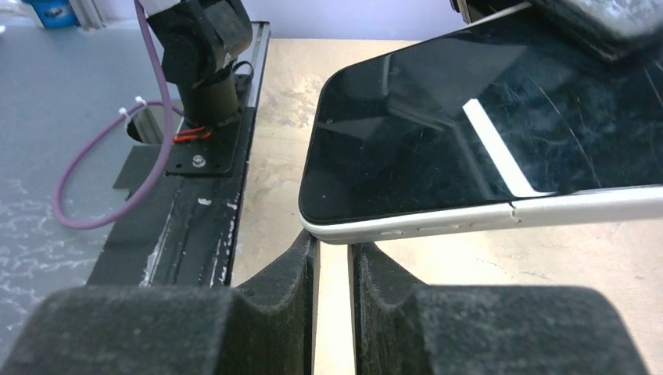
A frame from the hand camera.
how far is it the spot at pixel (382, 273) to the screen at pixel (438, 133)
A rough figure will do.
About 44 millimetres

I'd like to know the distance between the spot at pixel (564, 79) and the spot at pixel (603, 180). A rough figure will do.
About 32 millimetres

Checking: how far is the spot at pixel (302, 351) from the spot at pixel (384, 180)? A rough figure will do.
About 52 millimetres

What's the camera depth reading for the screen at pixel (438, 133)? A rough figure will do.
About 100 millimetres

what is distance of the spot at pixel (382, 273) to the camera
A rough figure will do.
About 89 millimetres

